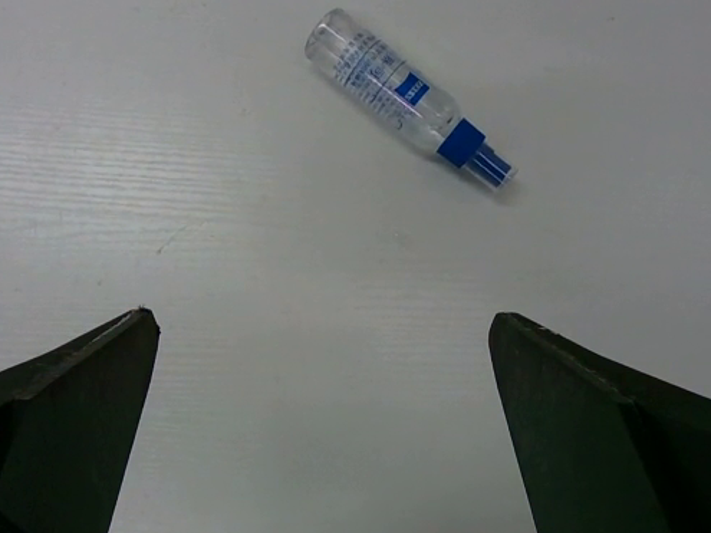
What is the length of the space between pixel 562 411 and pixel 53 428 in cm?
9.0

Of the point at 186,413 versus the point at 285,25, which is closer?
the point at 186,413

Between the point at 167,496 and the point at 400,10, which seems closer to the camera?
the point at 167,496

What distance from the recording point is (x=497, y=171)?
11.72 inches

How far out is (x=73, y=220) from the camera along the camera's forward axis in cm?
29.3

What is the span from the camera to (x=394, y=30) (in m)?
0.321

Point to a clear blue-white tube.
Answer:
(405,101)

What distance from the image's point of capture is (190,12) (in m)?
0.311

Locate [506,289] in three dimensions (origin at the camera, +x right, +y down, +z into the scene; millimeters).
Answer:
(81, 12, 312)

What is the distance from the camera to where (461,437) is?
302mm

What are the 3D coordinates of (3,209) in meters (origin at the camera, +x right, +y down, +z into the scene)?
(-0.189, -0.031, 0.290)

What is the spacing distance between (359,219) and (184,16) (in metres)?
0.153

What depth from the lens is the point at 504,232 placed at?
31.5cm

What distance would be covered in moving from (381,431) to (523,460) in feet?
0.583

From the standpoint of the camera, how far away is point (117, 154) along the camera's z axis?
0.299 metres

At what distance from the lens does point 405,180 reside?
1.027 ft

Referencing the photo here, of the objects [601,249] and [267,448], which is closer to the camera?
[267,448]

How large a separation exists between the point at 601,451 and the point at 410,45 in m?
0.277
